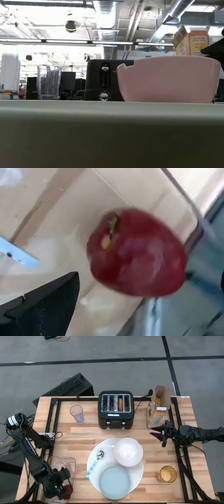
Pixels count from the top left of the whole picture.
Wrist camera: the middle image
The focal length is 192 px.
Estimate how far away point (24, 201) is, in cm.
14.3
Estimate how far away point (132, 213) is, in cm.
13.1
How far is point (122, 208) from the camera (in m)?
0.17
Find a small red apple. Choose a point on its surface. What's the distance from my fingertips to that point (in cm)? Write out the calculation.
Where the fingertips would meet: at (151, 280), depth ≈ 11.0 cm
Small red apple: at (137, 252), depth ≈ 11.7 cm
Forward = object depth - fingertip depth = 11.7 - 11.0 = 0.7 cm
Right of the fingertips ≈ -0.8 cm
Down from the fingertips ≈ -1.5 cm
Total distance = √(forward² + right² + down²) = √(0.7² + (-0.8)² + (-1.5)²) = 1.8 cm
